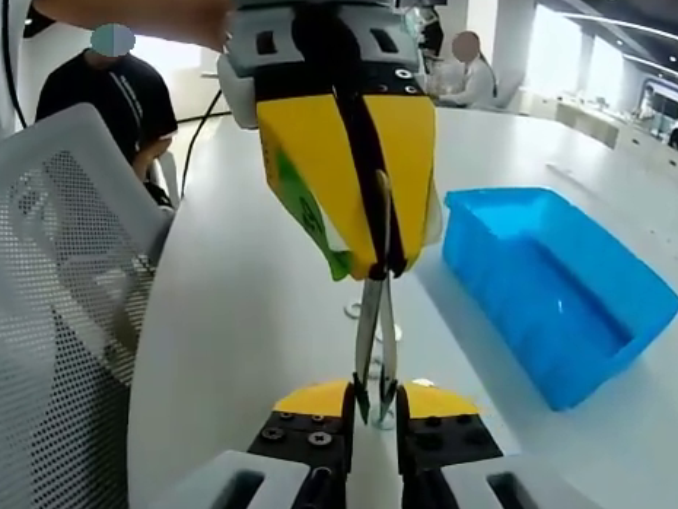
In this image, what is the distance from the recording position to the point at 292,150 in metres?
0.068

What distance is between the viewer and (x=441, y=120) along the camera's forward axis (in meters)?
0.652

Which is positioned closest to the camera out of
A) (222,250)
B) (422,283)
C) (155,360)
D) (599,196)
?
(155,360)

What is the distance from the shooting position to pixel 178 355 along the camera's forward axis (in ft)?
0.532

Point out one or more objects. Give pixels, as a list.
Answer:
- tweezers [372, 327]

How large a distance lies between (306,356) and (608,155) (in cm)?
97.4

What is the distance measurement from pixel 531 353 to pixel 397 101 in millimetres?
150

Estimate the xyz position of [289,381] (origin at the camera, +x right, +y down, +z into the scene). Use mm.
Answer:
(-28, 67, 153)

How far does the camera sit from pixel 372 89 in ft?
0.265

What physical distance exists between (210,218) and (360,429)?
0.790 feet

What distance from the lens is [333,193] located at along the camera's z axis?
2.61 inches

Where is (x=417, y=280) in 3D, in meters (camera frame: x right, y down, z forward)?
(0.056, 0.019, 0.216)

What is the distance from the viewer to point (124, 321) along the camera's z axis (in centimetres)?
19.1

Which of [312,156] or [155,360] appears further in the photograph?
[155,360]

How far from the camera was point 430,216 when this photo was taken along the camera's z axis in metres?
0.069

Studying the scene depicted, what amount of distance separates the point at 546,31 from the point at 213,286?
5.058 metres

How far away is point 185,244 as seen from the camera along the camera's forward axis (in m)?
0.254
